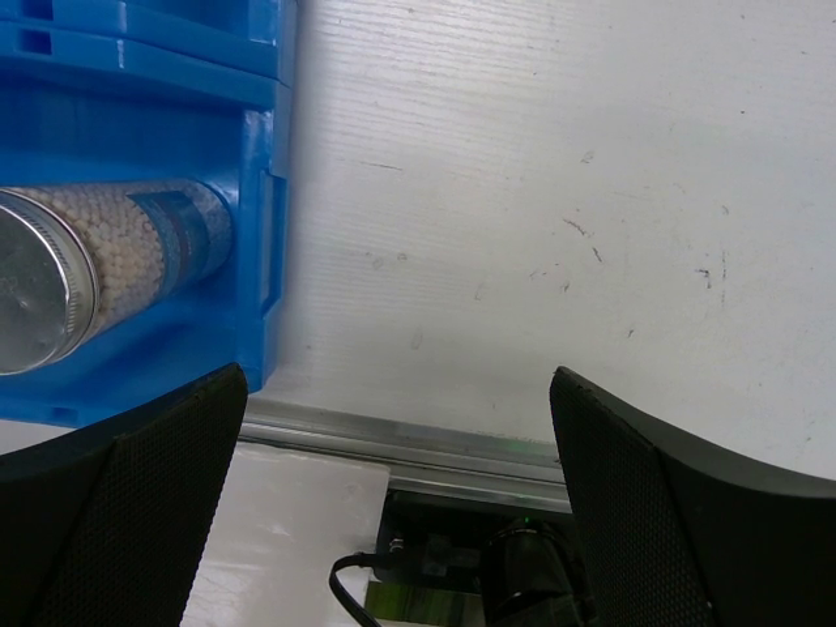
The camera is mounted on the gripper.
Estimate how much forward motion is left before the fingertips come level with the jar. No need to be exact.
Roughly 4 cm ahead of the tips.
In 3D, how far are the fingertips from the blue bin at 97,107? No need to be exact.
25 cm from the fingertips.
The cap within 27 cm of the fingers' ends? Write 1 for yes and 0 for no.
1
Align with the jar: left or right?
For the jar, it's left.
